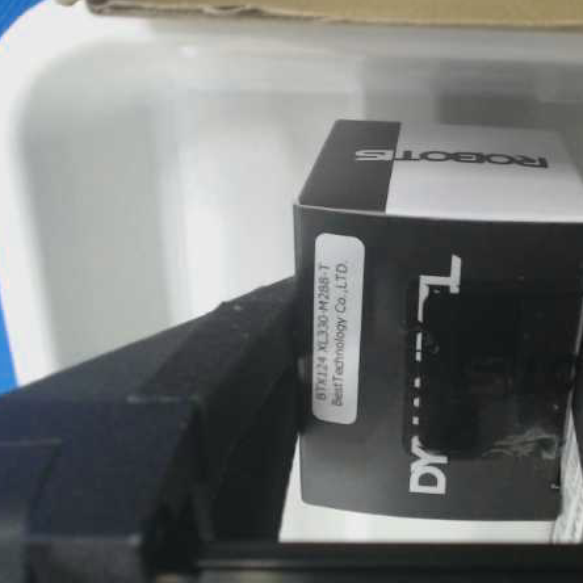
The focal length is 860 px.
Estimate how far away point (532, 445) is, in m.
0.144
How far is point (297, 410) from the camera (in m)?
0.145
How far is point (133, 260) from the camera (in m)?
0.196
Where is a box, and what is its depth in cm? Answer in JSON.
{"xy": [444, 238], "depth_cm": 13.0}
